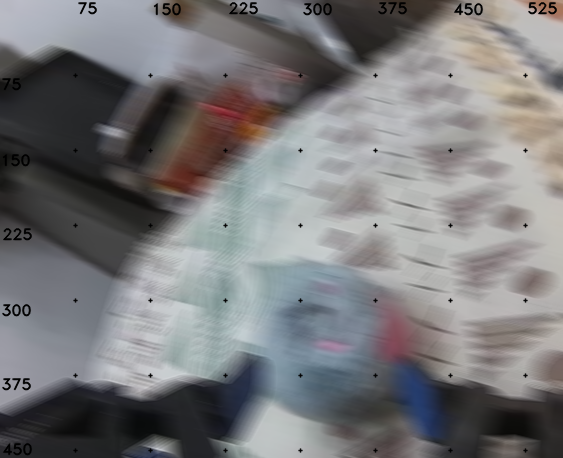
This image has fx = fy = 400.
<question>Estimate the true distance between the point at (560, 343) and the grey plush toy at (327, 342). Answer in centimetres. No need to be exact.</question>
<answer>approx 11 cm</answer>
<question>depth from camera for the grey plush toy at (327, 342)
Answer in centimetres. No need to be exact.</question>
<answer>Roughly 18 cm from the viewpoint.</answer>
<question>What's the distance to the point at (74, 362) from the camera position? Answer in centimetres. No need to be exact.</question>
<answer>137 cm or so.</answer>
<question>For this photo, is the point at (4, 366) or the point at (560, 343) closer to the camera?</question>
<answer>The point at (560, 343) is in front.</answer>
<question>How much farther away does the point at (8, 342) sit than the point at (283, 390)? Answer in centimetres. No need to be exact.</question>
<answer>It's 103 cm farther away.</answer>
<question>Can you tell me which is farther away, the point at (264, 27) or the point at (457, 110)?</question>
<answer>The more distant is the point at (264, 27).</answer>
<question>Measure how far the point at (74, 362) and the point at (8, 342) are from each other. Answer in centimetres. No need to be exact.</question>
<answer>I'd say 29 cm.</answer>
